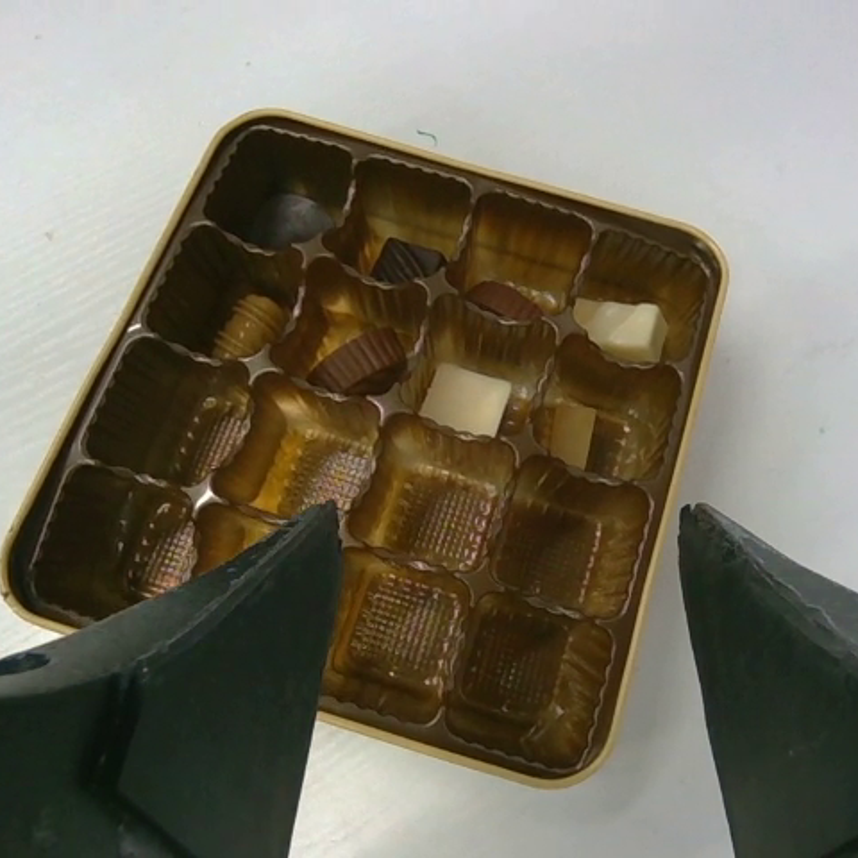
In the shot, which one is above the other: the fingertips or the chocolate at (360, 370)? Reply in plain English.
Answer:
In the shot, the chocolate at (360, 370) is above the fingertips.
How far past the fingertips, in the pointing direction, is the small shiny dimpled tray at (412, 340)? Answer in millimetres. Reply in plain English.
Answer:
Measured along the approach axis, the fingertips are short of the small shiny dimpled tray at (412, 340) by 109 mm.
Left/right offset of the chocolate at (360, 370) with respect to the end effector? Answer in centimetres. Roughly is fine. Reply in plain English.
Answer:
The lateral move that lines the hand up with the chocolate at (360, 370) is 5 cm left.
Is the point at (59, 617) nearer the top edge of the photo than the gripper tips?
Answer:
No.
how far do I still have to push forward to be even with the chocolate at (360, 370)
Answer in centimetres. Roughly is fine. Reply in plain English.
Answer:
The along-axis distance from the fingertips to the chocolate at (360, 370) works out to 10 cm.
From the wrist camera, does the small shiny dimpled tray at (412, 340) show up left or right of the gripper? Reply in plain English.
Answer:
In this image, the small shiny dimpled tray at (412, 340) sits on the gripper's left.
